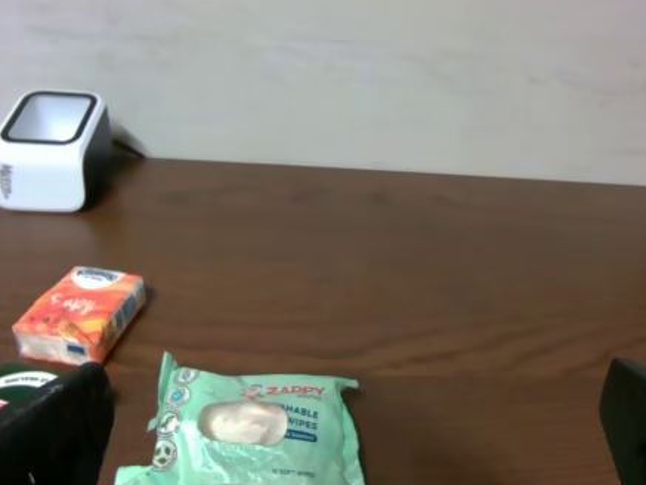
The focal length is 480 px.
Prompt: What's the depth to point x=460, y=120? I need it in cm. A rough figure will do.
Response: 57 centimetres

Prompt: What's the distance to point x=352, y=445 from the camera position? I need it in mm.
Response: 252 millimetres

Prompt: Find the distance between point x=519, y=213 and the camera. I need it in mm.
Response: 529 millimetres

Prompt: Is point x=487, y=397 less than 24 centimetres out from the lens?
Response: no

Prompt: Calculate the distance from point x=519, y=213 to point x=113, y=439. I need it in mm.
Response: 447 millimetres

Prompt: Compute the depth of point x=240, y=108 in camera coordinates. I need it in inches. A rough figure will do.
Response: 22 inches

